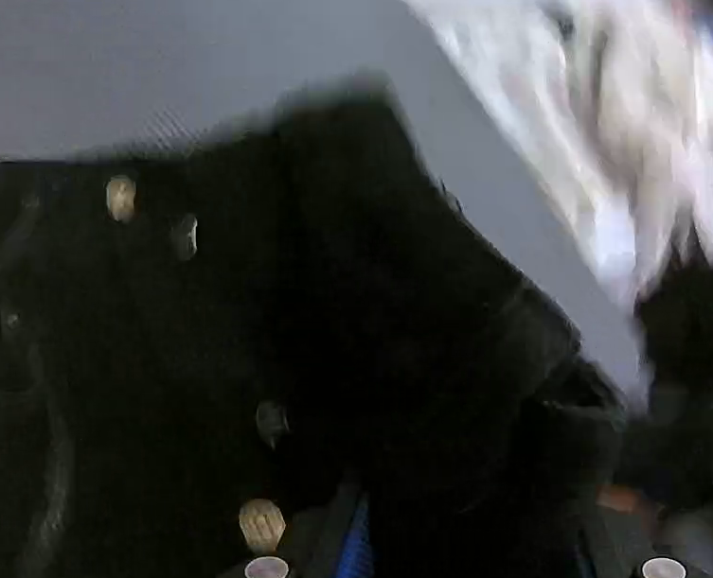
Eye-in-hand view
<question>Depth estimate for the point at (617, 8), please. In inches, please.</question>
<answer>The depth is 36.5in.</answer>
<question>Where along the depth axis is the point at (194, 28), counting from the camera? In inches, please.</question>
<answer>14.5in, roughly.</answer>
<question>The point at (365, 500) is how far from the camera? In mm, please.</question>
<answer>Depth: 105mm.</answer>
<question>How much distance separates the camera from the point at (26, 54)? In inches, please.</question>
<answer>That's 10.2in.</answer>
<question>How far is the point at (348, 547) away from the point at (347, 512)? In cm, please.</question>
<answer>~0.8cm</answer>
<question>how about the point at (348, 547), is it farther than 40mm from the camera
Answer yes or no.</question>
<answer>yes</answer>
